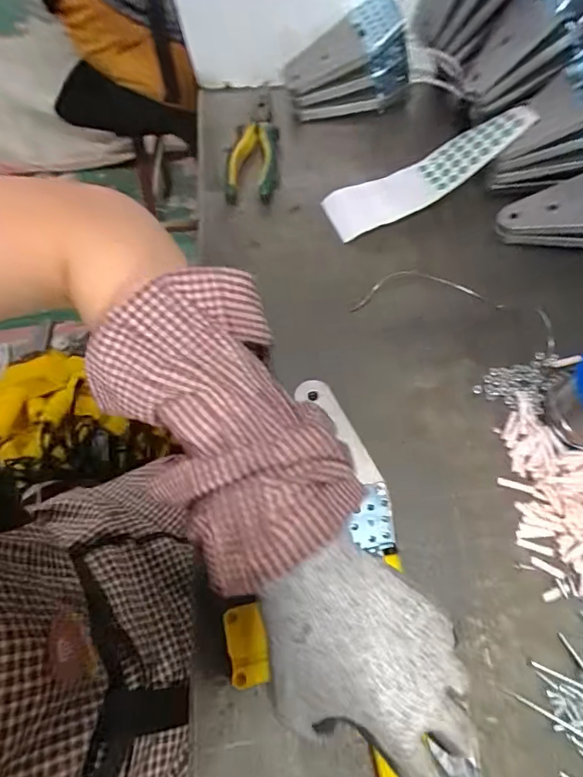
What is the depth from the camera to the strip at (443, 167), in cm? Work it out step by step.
Edge pixels: (327, 218), (538, 120)
Physical size across the line of sight ≈ 23.5 cm
Size in the image = √((538 - 327)² + (218 - 120)²) = 233 px
Focal length ≈ 450 px
Distance = focal length · physical size / size in the image = 450 · 23.5 / 233 = 45.4 cm
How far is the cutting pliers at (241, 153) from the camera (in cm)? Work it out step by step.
Edge pixels: (262, 95), (262, 204)
Physical size across the line of sight ≈ 11.9 cm
Size in the image = 204 - 95 = 109 px
Distance = focal length · physical size / size in the image = 450 · 11.9 / 109 = 49.1 cm
